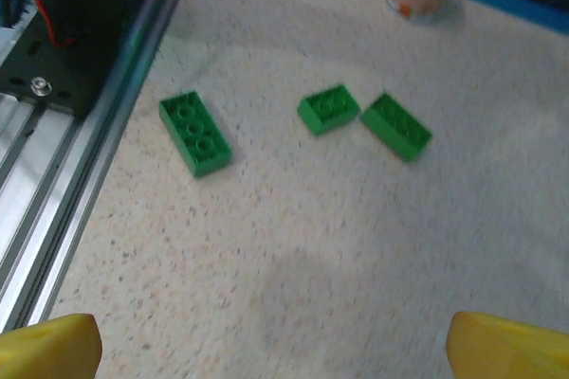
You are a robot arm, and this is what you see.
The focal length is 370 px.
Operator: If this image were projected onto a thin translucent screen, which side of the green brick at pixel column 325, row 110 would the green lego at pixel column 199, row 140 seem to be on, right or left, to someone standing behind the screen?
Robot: right
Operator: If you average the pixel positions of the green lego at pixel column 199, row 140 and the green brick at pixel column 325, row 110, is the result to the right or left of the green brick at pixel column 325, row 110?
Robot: left
